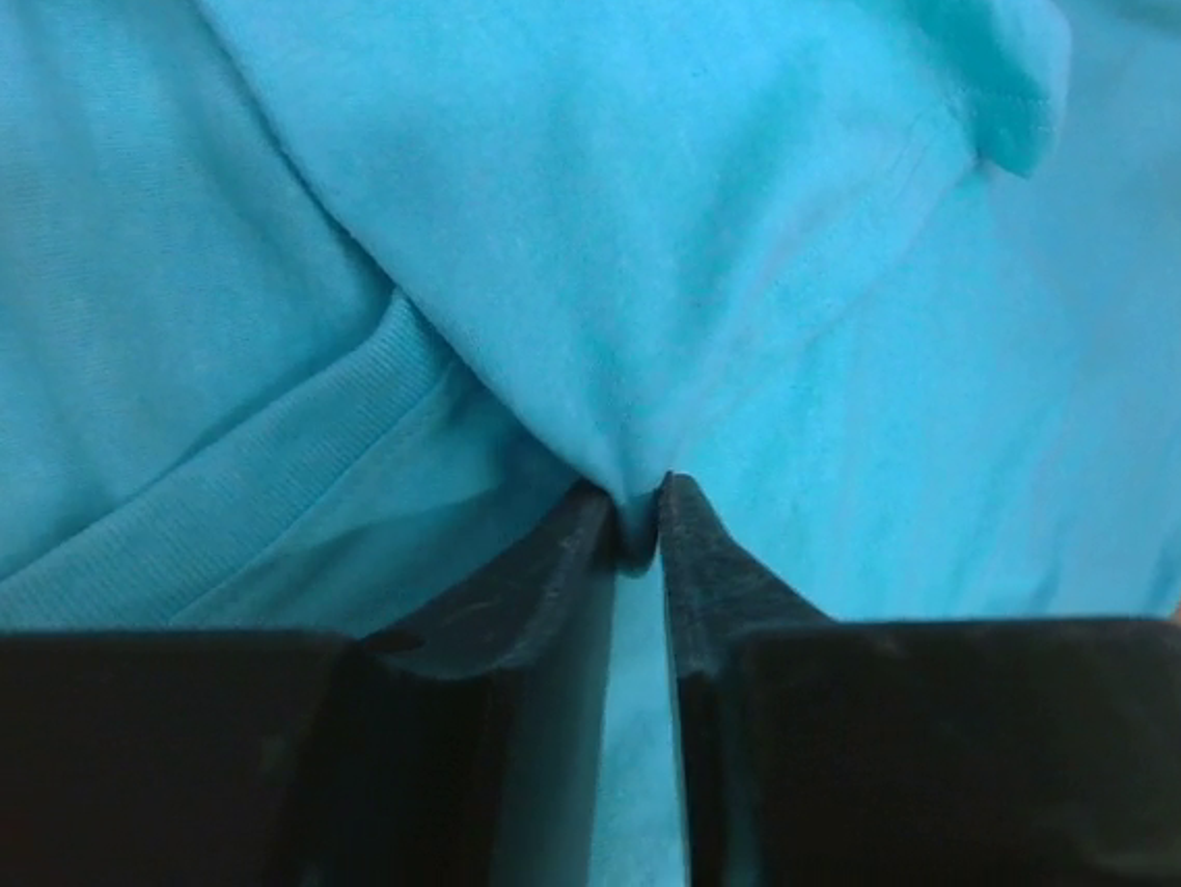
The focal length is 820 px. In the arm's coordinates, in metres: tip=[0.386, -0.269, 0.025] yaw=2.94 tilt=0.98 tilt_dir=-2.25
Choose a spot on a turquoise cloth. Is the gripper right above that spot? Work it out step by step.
Turquoise cloth: at (422, 210)
Spot straight below the gripper: (638, 488)
Gap right in the picture ≈ -0.041 m
Gap up in the picture ≈ 0.046 m
Picture right, in the arm's axes = (cos(yaw), sin(yaw)) = (cos(2.94), sin(2.94)) = (-0.980, 0.200)
Picture up, in the arm's axes = (-sin(yaw), cos(yaw)) = (-0.200, -0.980)
Move = gap right · picture right + gap up · picture up = -0.041 · (-0.980, 0.200) + 0.046 · (-0.200, -0.980) = (0.031, -0.053) m
Target = tip + move = (0.386, -0.269) + (0.031, -0.053) = (0.417, -0.322) m
Length of the move = √(0.031² + (-0.053)²) = 0.061 m
Lined up (within 0.02 m)? 0.061 ≥ 0.02, so no
